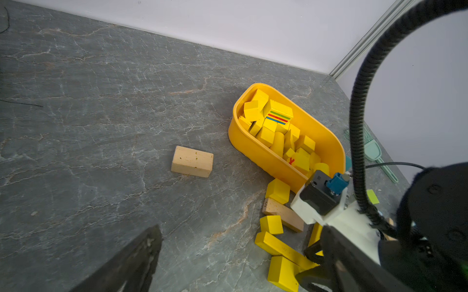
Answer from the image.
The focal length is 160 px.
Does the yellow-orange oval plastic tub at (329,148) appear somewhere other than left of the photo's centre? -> yes
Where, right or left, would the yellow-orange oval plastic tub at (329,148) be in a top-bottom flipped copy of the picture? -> right
